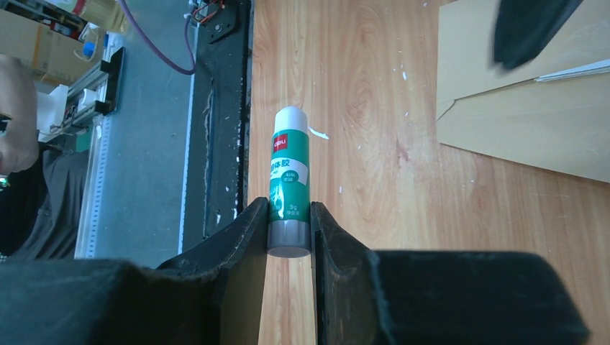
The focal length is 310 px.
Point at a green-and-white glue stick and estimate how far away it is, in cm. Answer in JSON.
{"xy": [288, 236], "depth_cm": 12.6}
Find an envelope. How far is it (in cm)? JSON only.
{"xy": [517, 118], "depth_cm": 22.7}
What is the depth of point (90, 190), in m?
0.745
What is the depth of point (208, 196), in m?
0.446
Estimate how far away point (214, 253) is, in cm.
8.3
